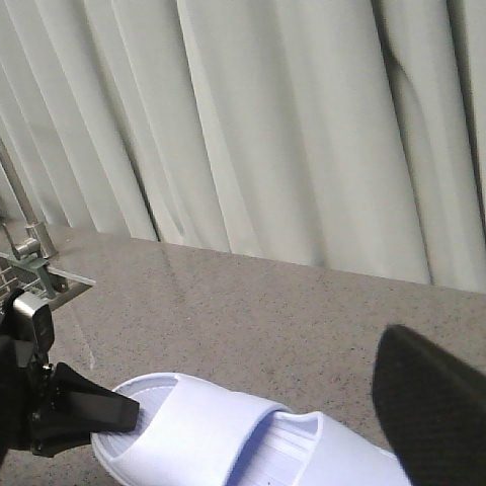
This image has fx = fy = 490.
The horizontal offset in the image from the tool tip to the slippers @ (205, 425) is 0.2in to the right.
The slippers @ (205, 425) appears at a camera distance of 12.6in.
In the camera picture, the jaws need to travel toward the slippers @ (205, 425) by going down.
